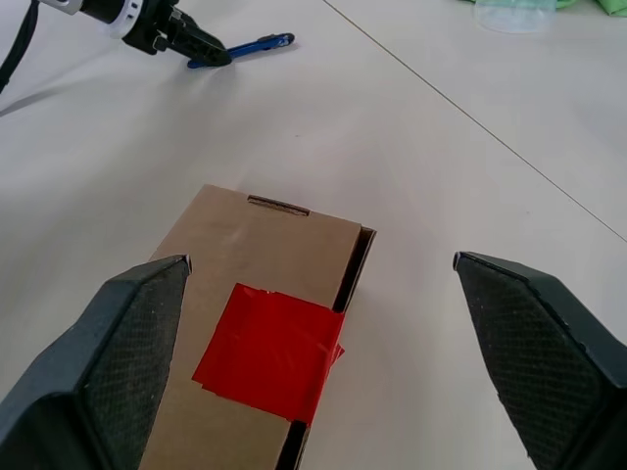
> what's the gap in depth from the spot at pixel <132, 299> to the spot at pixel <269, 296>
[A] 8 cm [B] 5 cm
A
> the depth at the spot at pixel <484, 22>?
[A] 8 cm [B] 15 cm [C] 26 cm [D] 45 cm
D
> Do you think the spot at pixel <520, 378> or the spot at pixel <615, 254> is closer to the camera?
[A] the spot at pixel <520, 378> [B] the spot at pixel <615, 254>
A
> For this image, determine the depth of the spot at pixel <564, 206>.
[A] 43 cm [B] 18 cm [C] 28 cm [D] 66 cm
C
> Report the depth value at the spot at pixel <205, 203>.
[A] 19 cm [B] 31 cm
A
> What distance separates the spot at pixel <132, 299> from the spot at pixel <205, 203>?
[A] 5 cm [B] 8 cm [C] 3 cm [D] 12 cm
D
